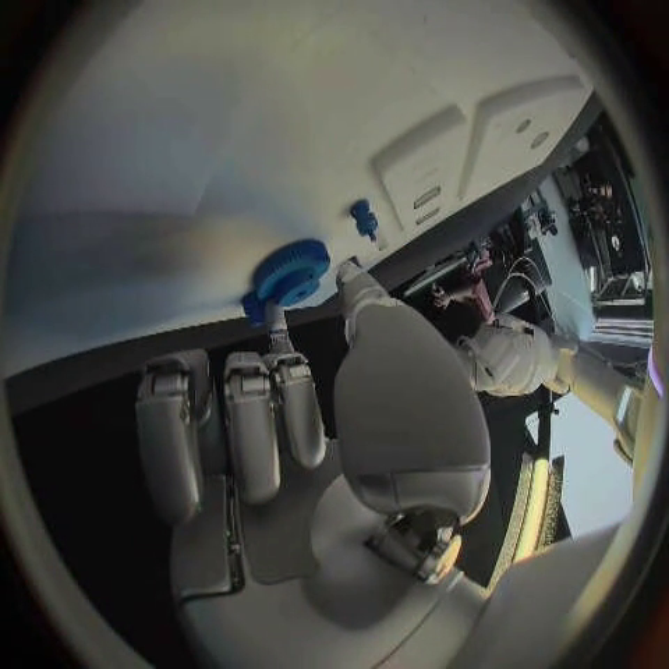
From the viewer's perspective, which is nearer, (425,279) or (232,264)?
(232,264)

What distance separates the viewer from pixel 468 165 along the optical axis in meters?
0.10

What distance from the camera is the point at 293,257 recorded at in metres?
0.12

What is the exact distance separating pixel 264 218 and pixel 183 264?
0.05 metres

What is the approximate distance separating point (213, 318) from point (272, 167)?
5.43 inches

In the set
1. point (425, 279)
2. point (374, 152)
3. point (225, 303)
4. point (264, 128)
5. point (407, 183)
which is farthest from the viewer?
point (425, 279)

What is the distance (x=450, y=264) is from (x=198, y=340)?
1.61m

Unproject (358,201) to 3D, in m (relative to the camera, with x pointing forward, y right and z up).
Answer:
(0.109, 0.019, 0.068)

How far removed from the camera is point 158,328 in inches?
4.48

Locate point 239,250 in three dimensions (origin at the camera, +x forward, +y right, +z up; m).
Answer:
(0.097, -0.051, 0.039)

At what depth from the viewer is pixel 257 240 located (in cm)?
9.8

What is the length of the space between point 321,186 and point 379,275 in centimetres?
28.0

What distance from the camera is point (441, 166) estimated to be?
9.4cm

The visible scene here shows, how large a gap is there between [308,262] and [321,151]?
73 millimetres

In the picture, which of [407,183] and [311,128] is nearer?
[311,128]

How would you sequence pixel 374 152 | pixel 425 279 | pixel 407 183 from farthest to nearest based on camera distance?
pixel 425 279 > pixel 407 183 > pixel 374 152

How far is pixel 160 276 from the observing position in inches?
2.96

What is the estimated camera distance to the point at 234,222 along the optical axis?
0.08 m

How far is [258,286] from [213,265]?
0.04 meters

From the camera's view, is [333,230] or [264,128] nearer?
[264,128]

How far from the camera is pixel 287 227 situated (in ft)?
0.34

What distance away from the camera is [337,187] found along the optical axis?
0.290 feet

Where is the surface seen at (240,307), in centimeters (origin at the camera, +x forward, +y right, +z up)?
(16.9, -8.5, 2.1)
